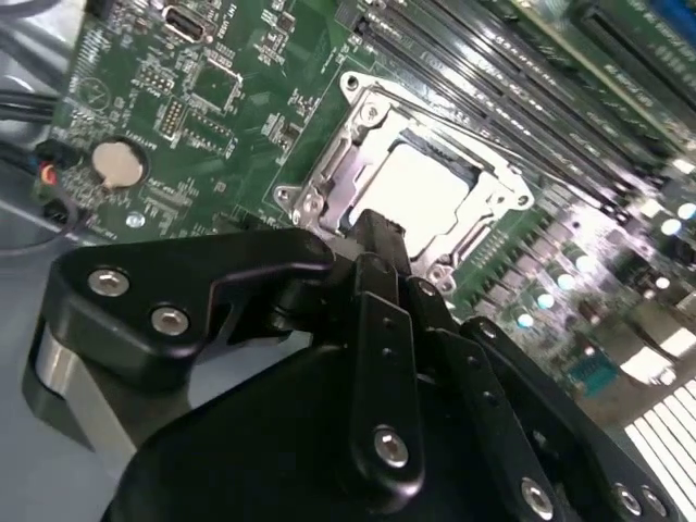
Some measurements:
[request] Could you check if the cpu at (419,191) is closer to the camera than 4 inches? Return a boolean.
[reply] false
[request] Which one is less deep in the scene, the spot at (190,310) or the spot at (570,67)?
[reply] the spot at (190,310)
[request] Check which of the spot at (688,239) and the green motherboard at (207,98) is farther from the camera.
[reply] the spot at (688,239)
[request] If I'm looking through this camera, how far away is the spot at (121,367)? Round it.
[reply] 3 inches
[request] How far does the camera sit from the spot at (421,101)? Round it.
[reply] 7 inches
